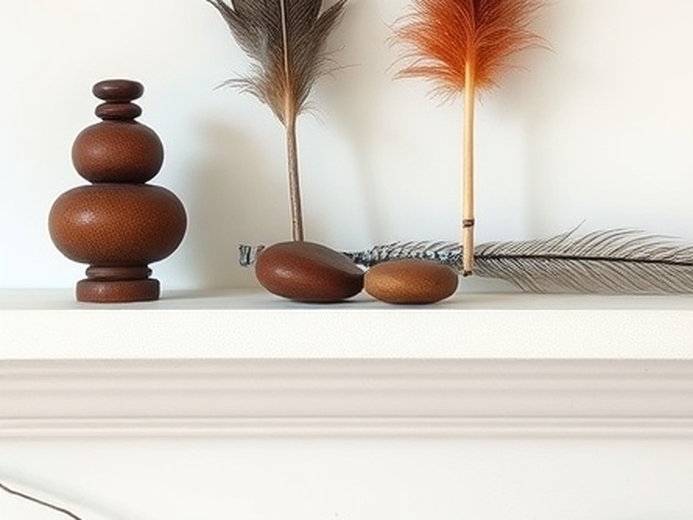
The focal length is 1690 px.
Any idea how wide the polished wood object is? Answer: roughly 9 cm
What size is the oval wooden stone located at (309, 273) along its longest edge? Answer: 8 cm.
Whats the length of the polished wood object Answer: My estimate is 16 cm.
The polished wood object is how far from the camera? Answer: The polished wood object sits about 119 cm away.
